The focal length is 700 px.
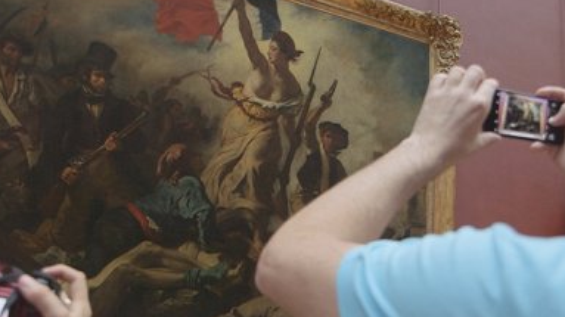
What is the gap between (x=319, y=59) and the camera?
409 cm

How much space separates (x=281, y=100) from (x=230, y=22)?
0.50 m

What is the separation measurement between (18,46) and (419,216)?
2427 mm

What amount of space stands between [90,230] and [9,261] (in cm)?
38

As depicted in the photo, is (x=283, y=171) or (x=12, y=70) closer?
(x=12, y=70)

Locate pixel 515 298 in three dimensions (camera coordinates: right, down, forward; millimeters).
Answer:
(271, 163, 808)

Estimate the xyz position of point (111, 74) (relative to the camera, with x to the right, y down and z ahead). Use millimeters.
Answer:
(-825, -406, 3447)

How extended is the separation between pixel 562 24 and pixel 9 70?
4033mm

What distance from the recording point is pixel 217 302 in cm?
357

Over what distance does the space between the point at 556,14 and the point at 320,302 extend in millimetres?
4978

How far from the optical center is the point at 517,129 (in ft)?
5.10

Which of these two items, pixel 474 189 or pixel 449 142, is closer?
pixel 449 142

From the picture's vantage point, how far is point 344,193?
1153 millimetres

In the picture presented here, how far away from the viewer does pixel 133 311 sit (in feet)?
11.0

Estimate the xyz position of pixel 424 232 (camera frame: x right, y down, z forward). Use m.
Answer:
(0.86, 0.45, 4.25)

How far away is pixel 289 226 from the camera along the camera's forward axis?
110 cm

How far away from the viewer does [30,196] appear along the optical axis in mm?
3181

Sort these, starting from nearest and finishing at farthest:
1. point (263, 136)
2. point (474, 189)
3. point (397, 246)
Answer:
point (397, 246) → point (263, 136) → point (474, 189)

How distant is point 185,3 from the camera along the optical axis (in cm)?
370

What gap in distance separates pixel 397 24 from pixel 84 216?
7.39 feet

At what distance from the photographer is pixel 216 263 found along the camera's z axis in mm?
3594

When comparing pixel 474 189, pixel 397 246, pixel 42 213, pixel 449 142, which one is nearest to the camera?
pixel 397 246

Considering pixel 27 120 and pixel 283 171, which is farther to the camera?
pixel 283 171
